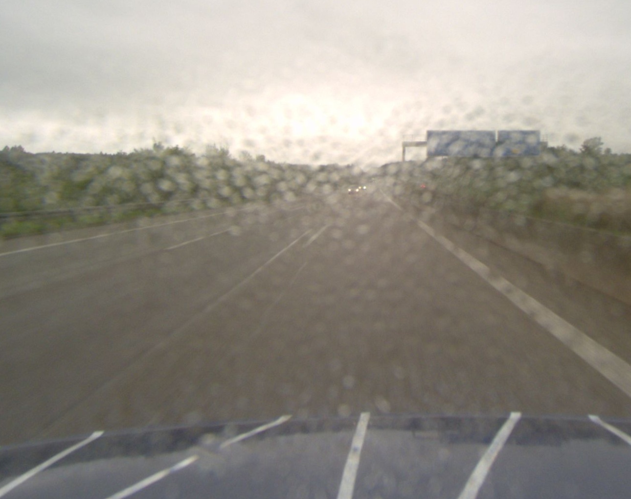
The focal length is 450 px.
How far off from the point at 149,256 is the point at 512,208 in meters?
9.66

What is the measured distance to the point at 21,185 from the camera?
29.4 m

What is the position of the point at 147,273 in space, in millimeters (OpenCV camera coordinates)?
(-3275, 419, 9576)

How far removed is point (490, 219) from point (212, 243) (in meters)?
8.20

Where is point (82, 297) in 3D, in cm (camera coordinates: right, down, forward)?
(-364, 71, 780)

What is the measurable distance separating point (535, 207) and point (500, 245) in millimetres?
1207

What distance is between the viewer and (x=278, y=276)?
8.64 m

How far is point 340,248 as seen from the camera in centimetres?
1208

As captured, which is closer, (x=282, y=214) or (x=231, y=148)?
(x=282, y=214)

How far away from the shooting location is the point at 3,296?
7965mm

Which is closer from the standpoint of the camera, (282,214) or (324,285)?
(324,285)

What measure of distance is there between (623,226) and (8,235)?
18.2 metres

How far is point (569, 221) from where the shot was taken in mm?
7505

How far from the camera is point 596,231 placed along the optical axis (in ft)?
21.7

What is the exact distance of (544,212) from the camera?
8855 mm

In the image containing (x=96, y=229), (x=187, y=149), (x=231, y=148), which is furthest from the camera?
(x=231, y=148)

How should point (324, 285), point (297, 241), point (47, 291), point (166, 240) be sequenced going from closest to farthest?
point (324, 285) < point (47, 291) < point (297, 241) < point (166, 240)

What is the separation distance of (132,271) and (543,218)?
351 inches

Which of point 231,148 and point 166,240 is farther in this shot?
point 231,148

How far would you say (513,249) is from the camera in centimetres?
926

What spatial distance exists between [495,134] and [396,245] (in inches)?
2031

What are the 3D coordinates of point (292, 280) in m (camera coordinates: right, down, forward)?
(-0.34, 0.52, 8.26)

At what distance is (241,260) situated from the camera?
10.6 meters
